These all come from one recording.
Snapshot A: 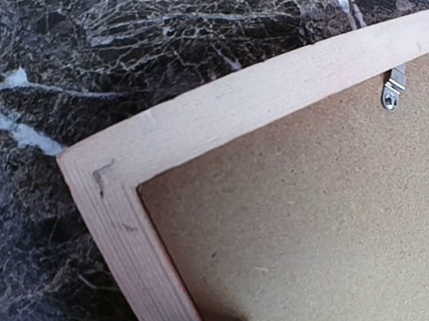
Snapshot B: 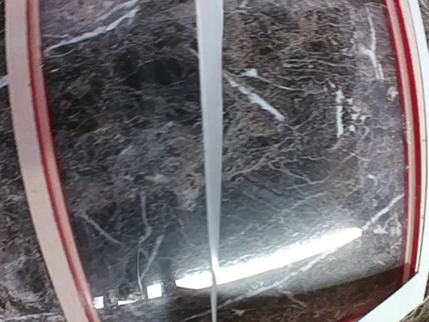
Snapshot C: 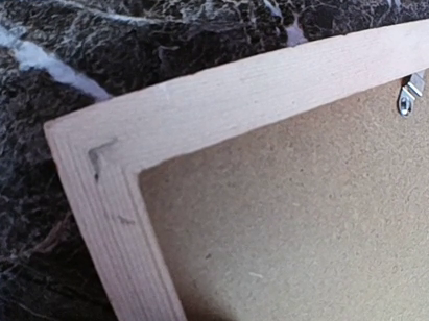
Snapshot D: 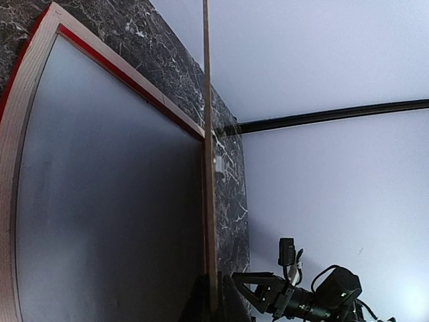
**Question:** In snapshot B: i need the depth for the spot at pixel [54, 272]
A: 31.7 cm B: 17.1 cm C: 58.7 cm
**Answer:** B

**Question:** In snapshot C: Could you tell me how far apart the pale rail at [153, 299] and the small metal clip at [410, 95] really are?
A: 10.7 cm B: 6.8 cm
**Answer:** A

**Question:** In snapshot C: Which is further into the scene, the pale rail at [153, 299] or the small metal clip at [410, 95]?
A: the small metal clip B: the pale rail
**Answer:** A

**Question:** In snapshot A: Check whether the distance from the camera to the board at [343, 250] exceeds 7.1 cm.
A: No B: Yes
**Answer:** B

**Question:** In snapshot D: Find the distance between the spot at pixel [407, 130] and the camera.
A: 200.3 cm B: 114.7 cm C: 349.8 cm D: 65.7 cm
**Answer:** D

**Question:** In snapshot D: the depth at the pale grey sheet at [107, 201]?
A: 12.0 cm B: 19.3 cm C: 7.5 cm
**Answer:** B

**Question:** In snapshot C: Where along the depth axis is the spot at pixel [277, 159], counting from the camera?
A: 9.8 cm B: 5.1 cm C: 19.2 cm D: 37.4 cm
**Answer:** A

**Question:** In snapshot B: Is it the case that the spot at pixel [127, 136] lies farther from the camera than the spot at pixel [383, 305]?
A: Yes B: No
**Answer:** B

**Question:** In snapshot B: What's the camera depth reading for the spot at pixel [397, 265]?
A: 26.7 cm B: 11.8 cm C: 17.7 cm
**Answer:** A

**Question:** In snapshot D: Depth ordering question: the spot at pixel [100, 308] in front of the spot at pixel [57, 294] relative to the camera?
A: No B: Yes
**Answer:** A

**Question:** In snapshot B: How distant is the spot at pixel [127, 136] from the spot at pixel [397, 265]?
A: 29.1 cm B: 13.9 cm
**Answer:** A

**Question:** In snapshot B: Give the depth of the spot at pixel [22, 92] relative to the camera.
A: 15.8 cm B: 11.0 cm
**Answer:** A

